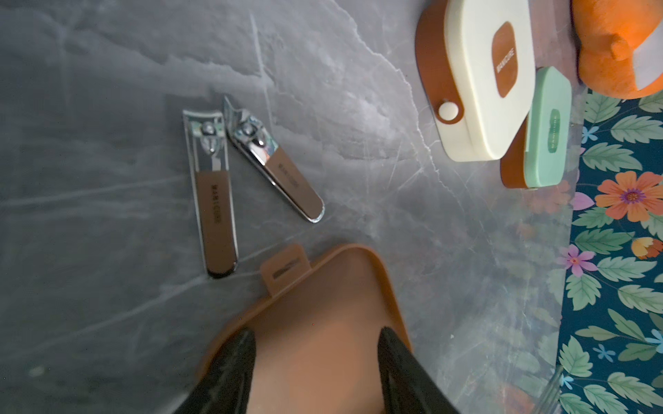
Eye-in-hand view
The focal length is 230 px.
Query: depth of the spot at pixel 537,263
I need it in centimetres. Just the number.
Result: 34.2
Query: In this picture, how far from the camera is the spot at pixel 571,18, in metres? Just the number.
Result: 0.330
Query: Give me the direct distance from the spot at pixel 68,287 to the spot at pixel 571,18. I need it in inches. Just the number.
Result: 22.7
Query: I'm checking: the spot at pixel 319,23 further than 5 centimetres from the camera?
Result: Yes
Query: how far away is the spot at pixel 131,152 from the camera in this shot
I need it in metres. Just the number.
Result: 0.073
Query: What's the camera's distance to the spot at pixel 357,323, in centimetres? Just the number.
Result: 13.2
